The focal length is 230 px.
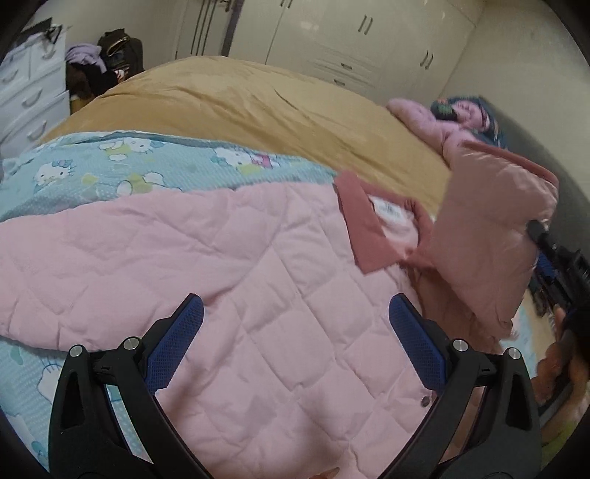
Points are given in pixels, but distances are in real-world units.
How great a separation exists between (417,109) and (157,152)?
4.696 feet

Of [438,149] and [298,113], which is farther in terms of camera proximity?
[438,149]

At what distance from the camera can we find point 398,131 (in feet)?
3.290

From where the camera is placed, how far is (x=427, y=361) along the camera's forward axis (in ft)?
0.214

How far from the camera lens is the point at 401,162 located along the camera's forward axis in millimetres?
673

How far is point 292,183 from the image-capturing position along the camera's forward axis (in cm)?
33.0

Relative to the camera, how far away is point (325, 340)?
207 millimetres

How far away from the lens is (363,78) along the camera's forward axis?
6.281 ft

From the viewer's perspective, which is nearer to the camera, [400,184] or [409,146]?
[400,184]

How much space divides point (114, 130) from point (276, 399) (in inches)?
20.83

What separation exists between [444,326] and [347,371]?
188 millimetres

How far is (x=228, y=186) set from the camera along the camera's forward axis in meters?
0.323

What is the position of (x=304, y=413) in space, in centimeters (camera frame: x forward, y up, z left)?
(15.1, -15.3, -0.8)

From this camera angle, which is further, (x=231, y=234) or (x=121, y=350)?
(x=231, y=234)

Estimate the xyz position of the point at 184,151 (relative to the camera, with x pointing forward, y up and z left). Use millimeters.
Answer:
(345, 146, 192)

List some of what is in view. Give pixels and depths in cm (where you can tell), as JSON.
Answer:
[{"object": "pink quilted jacket", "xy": [239, 280], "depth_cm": 20.6}, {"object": "dark pink collar", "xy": [363, 224], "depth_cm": 31.0}, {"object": "raised sleeve", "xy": [490, 221]}, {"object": "tan cover", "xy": [239, 99], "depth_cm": 57.0}, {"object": "blue cartoon-print sheet", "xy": [121, 165], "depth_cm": 27.4}]

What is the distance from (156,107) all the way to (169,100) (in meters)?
0.054

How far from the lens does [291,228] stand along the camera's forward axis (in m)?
0.273
